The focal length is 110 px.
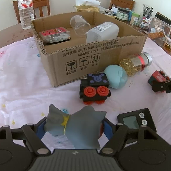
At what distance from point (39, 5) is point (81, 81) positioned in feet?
3.86

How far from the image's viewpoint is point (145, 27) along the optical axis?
1.657 feet

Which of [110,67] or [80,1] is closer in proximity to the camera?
[110,67]

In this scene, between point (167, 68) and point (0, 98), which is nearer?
point (0, 98)

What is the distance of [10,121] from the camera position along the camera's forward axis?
145mm

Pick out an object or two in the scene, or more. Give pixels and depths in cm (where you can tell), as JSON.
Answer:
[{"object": "clear cup", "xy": [80, 25]}, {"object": "black digital timer", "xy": [135, 120], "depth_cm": 16.4}, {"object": "black toy train", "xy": [95, 88], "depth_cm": 17.8}, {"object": "pink-and-black case", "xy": [55, 35], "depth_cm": 28.9}, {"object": "cardboard box", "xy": [91, 57], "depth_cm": 19.0}, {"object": "teal egg-shaped case", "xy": [115, 78], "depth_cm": 20.2}]

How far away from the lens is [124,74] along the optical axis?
0.21m

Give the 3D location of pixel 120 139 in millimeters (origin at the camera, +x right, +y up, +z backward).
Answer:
(27, -39, -70)

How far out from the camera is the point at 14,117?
150mm

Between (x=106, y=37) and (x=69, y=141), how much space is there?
207 millimetres

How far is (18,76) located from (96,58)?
169 millimetres

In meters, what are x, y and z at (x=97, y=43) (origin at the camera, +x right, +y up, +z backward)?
(0.021, 0.069, -0.173)

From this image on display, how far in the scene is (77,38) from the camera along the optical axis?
30.4cm

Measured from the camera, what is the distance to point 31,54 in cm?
26.2

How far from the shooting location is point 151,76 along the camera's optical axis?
21.8cm

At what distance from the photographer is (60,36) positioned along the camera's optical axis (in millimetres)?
285

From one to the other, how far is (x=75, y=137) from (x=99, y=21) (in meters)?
0.41
